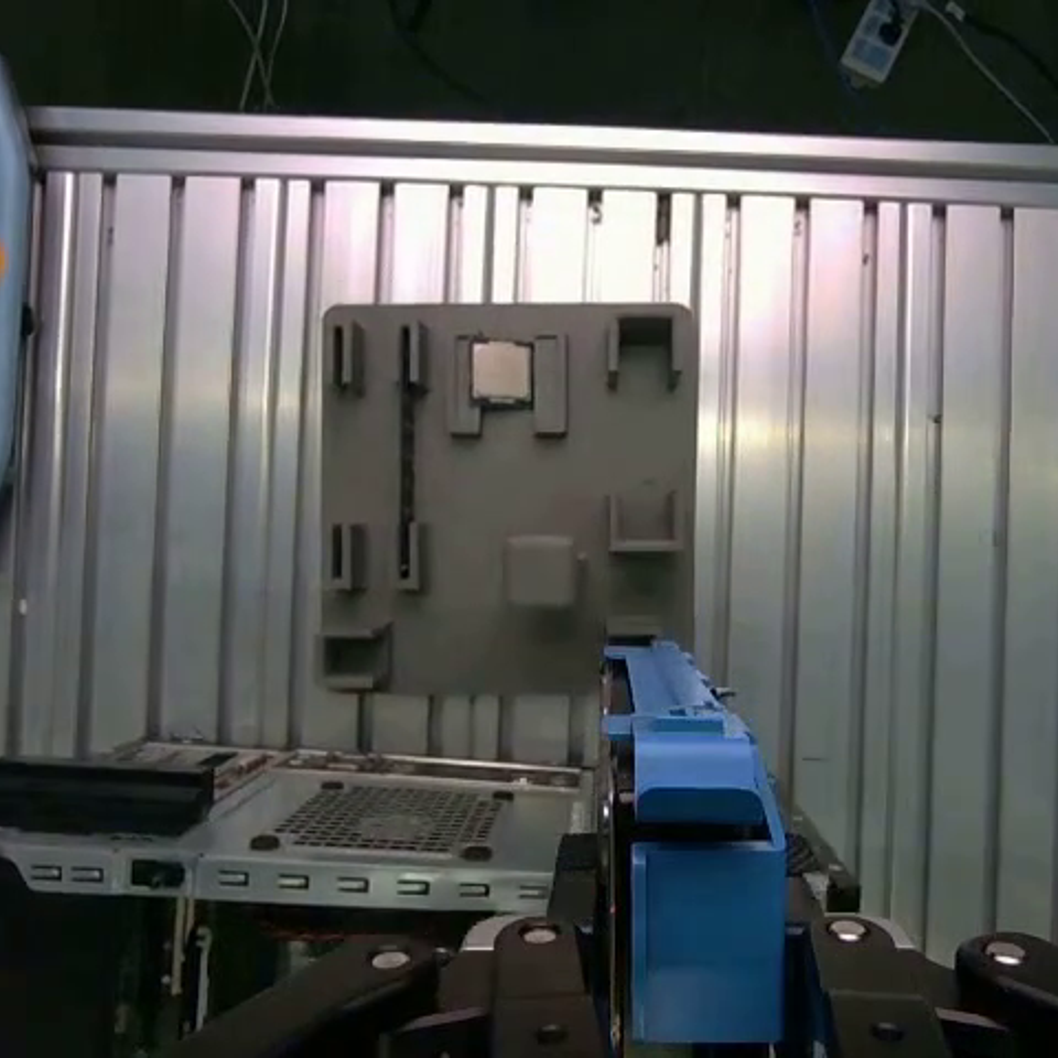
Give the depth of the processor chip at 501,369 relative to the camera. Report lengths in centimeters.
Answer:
48.2cm
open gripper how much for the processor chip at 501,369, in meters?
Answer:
0.032m
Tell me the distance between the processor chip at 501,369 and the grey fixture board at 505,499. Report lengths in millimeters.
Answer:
72mm
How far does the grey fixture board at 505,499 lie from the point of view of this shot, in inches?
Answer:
19.3in
